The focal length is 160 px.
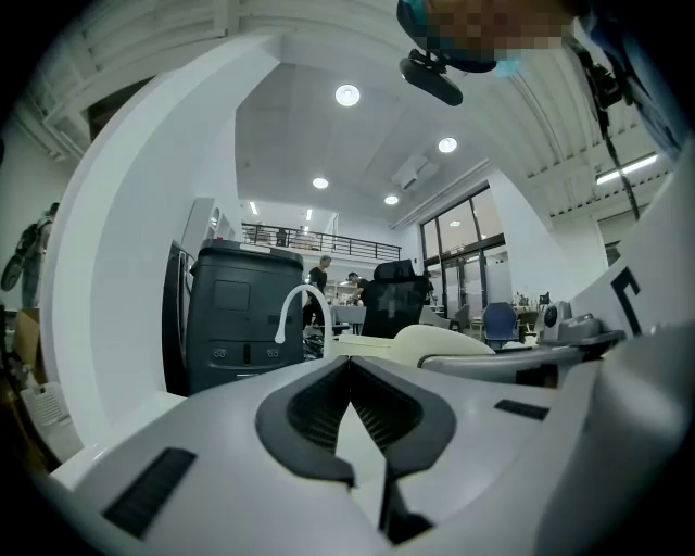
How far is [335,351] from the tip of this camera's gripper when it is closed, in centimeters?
74.4

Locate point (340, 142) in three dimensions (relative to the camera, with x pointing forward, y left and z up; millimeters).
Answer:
(3609, 195, 3574)

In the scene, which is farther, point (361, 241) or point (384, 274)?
point (361, 241)

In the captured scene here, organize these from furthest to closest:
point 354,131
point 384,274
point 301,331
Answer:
1. point 354,131
2. point 384,274
3. point 301,331

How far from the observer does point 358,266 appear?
620.2 centimetres

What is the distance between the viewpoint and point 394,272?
1224mm

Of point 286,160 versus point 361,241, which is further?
point 361,241

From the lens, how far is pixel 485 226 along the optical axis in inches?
150.95

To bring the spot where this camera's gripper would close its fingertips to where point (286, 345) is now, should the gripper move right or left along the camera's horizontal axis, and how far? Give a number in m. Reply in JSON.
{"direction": "left", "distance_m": 0.288}

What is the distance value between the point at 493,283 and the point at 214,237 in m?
5.895

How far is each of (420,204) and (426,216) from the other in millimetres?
545

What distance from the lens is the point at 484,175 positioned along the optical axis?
3.456 meters

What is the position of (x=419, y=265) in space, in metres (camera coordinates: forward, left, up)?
(6.002, -2.771, 0.470)

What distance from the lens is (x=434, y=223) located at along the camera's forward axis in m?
5.693

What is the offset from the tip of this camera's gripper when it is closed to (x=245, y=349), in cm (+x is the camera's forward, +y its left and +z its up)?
(47.7, 43.2, -24.5)

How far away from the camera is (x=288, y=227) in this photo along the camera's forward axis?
5.673m

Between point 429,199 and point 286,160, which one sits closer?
point 286,160

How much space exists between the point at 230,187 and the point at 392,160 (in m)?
4.195

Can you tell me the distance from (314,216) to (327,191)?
113.4cm

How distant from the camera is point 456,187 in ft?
14.133

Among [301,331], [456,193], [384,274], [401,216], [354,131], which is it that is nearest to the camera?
[301,331]

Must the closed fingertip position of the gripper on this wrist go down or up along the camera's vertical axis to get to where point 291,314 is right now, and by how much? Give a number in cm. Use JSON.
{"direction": "down", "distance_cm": 11.9}

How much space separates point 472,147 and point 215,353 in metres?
6.138

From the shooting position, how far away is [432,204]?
5.267 m

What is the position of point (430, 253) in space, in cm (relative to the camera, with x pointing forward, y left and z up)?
(588.0, -318.5, 93.0)

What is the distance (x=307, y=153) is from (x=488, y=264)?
5.970m

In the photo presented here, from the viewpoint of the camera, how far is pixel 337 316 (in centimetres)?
286.5
